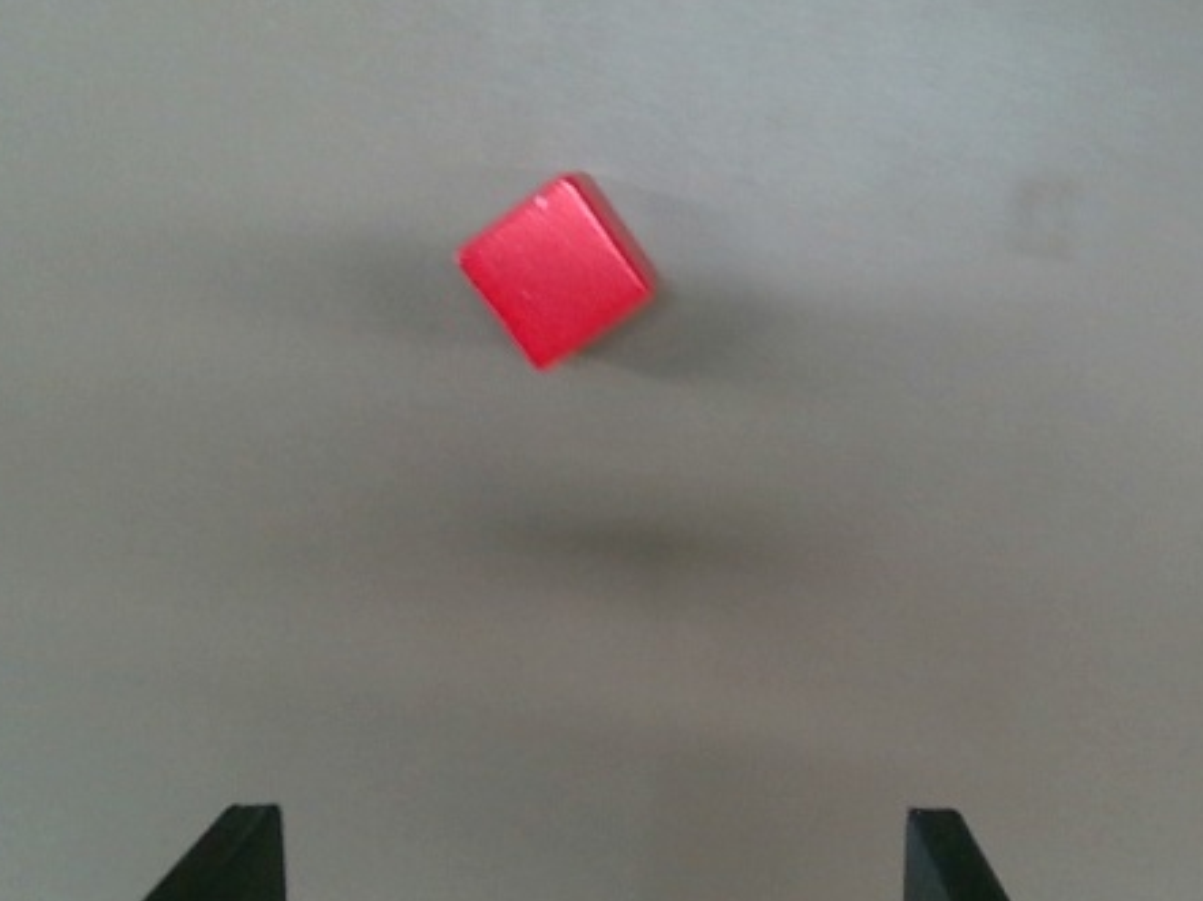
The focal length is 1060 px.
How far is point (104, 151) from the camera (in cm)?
39.6
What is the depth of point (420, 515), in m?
0.429
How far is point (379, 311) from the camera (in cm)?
40.8
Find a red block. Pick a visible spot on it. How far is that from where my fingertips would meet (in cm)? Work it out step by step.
Where the fingertips would meet: at (598, 832), depth ≈ 16.4 cm
Red block: at (562, 270), depth ≈ 35.4 cm
Forward = object depth − fingertip depth = 35.4 − 16.4 = 19.0 cm
Right of the fingertips ≈ -2.4 cm
Down from the fingertips ≈ -11.7 cm
Total distance = √(forward² + right² + down²) = √(19.0² + (-2.4)² + (-11.7)²) = 22.4 cm
